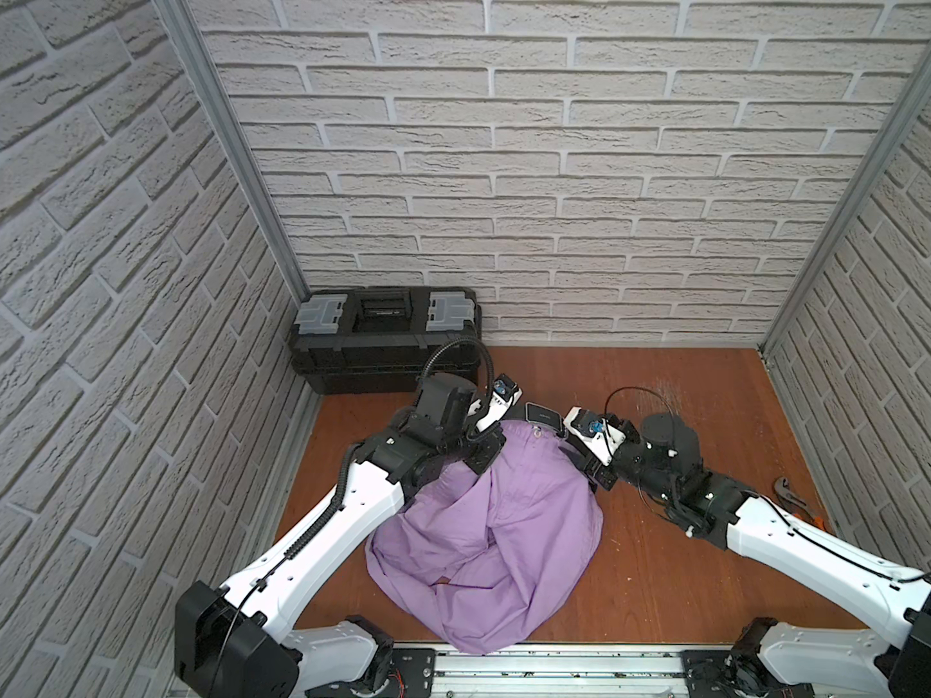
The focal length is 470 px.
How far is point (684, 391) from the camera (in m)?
1.143
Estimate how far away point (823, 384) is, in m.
1.052
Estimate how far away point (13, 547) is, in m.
0.503
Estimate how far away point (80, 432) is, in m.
0.574
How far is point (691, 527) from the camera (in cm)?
57.1
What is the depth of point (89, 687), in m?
0.601
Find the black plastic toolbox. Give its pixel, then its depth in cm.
(342, 341), 99.8 cm
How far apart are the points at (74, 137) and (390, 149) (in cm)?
46.1
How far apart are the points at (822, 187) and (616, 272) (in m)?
0.438
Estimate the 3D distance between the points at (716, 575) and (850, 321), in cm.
58.8
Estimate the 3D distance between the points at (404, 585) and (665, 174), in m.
0.911
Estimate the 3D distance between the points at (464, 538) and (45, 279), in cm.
62.7
